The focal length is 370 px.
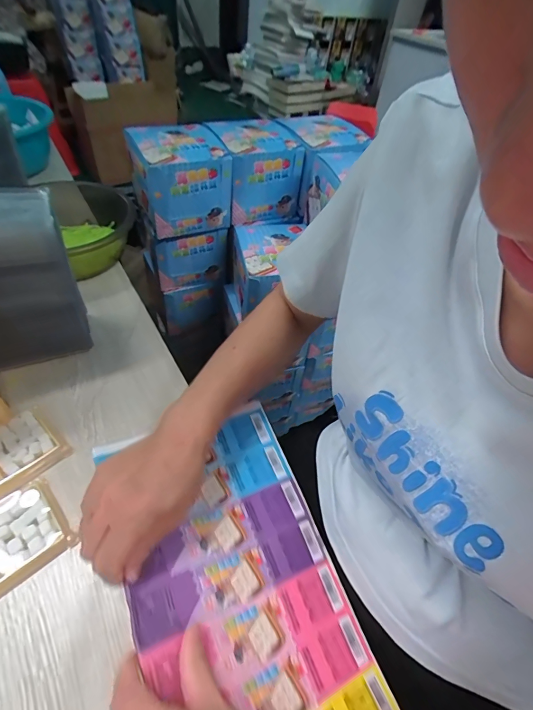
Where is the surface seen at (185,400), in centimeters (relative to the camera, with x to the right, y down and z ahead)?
(-7.6, 4.3, 34.6)

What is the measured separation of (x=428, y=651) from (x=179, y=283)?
0.705 m

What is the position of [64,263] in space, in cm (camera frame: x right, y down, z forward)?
(-22.3, -10.1, 40.5)

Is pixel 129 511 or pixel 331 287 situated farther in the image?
pixel 331 287

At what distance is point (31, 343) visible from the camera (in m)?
0.453

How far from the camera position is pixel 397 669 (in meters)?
0.345

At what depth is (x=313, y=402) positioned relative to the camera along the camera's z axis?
1.052 metres

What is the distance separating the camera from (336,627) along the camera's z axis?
0.307m

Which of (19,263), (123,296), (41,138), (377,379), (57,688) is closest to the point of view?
(377,379)

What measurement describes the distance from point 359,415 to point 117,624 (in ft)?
0.857

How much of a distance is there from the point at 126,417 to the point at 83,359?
4.68 inches

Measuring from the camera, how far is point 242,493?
1.170ft

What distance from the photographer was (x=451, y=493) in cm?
23.0

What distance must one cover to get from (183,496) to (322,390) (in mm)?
775

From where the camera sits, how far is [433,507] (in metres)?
0.234

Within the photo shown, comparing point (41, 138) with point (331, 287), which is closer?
point (331, 287)

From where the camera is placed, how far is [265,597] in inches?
11.95

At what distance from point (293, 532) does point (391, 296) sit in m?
0.238

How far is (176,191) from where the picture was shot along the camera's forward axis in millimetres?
631

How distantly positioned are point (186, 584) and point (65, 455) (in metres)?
0.199

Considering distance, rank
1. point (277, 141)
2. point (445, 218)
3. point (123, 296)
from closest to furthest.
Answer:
point (445, 218)
point (123, 296)
point (277, 141)

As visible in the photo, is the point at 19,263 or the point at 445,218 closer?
the point at 445,218

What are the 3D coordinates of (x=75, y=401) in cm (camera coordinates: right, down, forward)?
(-22.9, 5.6, 44.1)
